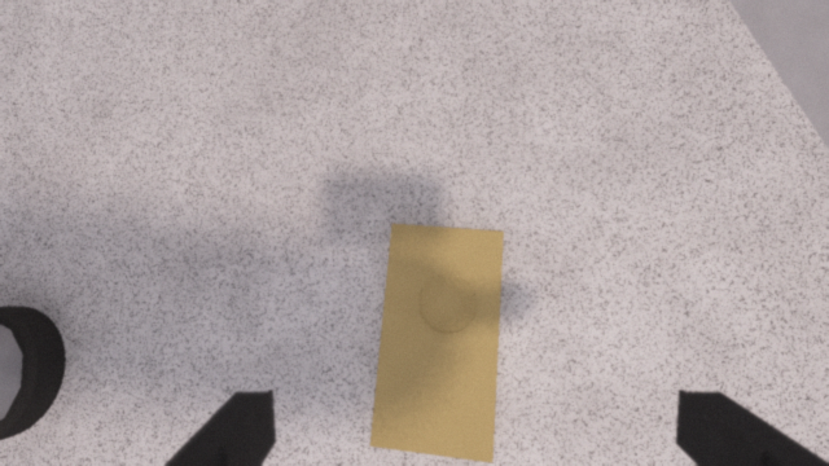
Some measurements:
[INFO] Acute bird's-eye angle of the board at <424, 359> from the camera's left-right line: 85 degrees
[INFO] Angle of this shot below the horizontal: 79 degrees
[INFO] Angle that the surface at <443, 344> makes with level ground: 0 degrees
